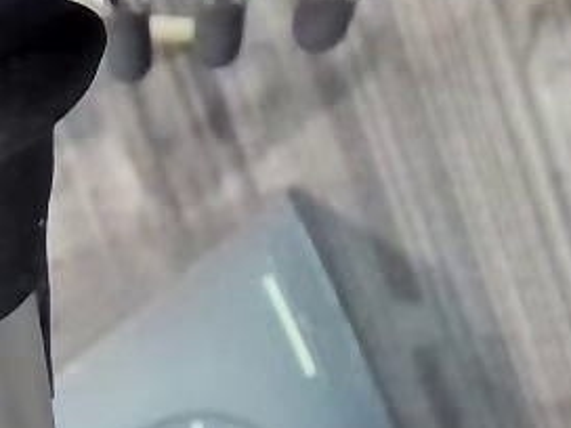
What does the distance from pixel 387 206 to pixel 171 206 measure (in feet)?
0.858

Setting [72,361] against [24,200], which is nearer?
[24,200]

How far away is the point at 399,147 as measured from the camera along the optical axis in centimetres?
64.7

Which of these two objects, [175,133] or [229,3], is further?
[175,133]

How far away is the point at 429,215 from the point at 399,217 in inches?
1.14

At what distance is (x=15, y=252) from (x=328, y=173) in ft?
2.039

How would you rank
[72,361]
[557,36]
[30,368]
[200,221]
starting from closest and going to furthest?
1. [30,368]
2. [72,361]
3. [557,36]
4. [200,221]

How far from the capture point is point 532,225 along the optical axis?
0.634 metres

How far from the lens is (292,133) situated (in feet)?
2.228

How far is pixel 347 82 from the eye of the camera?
2.099 feet

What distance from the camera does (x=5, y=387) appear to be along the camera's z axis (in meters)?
0.073

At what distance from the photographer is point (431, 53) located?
605 mm

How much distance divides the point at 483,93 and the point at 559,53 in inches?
2.76

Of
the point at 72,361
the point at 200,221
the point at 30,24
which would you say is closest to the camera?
the point at 30,24

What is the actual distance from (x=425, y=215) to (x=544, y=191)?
0.363ft

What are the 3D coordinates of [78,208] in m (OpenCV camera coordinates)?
(-0.275, -0.007, 0.826)

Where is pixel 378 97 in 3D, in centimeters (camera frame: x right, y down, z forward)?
(9.3, -11.8, 63.6)

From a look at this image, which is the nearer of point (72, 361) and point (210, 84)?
point (72, 361)

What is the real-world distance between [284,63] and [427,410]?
15.98 inches

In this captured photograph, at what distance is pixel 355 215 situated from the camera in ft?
2.260

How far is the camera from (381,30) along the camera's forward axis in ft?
2.004

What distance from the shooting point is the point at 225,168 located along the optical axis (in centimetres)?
72.3

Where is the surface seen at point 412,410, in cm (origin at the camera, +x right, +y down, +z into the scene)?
(13.6, 21.0, 74.9)
